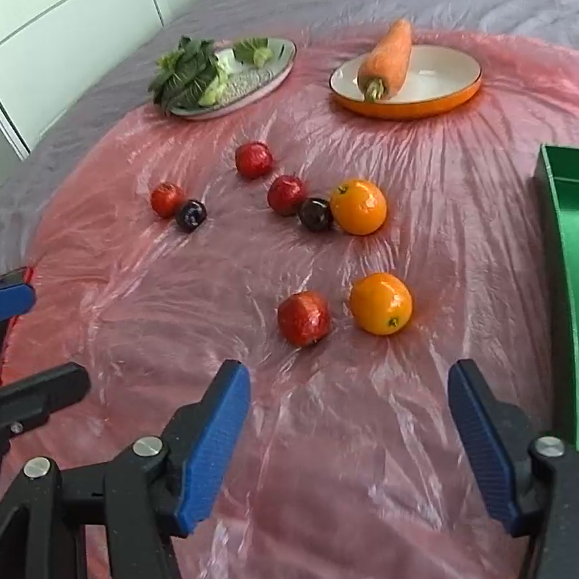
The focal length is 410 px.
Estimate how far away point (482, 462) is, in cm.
8.5
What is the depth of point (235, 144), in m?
0.39
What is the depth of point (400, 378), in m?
0.22
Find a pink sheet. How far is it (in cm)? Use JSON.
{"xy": [351, 549], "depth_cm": 16.7}
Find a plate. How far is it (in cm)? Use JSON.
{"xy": [442, 80], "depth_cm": 41.3}
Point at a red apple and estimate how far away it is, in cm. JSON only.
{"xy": [303, 314], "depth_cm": 24.2}
